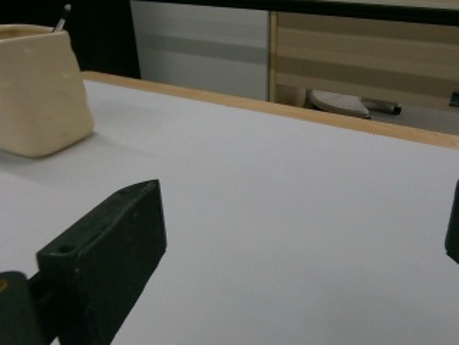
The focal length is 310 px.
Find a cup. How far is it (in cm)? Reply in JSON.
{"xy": [32, 86], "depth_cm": 27.8}
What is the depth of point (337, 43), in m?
1.33
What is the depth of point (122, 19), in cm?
144.3
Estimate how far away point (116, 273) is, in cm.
7.0
